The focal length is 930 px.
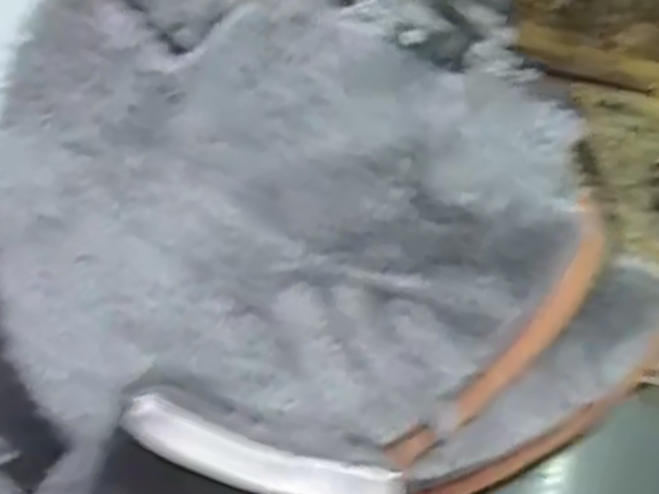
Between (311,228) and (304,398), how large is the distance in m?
0.067

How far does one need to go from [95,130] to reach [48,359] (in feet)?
0.287

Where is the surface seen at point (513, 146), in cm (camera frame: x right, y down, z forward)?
(7.4, -4.0, 39.3)

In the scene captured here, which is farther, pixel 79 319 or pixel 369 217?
pixel 369 217

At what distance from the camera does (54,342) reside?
309 millimetres

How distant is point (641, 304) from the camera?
373 mm

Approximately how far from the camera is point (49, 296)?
12.41 inches

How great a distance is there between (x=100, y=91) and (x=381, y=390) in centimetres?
15.0

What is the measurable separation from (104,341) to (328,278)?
81mm

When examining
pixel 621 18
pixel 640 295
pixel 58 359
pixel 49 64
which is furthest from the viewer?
pixel 621 18

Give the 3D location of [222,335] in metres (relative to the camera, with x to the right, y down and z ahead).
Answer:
(-0.037, 0.030, 0.314)

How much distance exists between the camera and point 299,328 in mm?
319

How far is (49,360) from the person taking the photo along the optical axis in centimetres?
30.7

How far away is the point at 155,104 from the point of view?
349 mm

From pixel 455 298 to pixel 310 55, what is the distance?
0.371 feet

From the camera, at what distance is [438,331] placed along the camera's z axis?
32.2 cm

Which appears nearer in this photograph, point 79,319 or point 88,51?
point 79,319

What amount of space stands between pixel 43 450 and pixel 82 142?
0.366 ft

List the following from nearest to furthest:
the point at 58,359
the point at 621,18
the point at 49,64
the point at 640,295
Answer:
the point at 58,359 → the point at 49,64 → the point at 640,295 → the point at 621,18

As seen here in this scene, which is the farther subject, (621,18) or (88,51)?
(621,18)

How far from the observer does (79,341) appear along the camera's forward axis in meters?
0.309

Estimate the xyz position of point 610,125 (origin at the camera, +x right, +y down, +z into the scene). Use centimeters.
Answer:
(14.2, -6.1, 49.4)

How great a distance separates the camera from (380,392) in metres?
0.305
